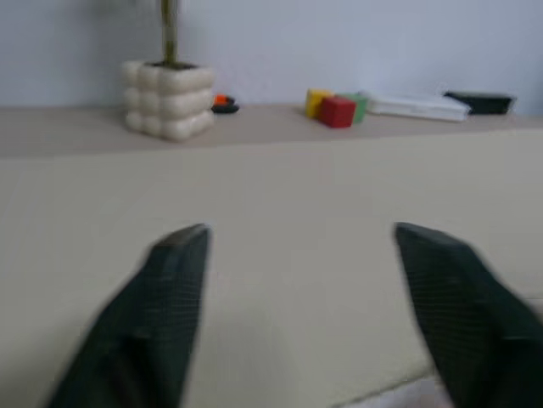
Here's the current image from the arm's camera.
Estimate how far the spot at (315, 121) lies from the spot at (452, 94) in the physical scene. 36.7 cm
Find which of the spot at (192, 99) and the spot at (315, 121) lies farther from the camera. the spot at (315, 121)
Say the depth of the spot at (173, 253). 7.7 cm
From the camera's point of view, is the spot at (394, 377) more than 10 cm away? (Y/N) Y
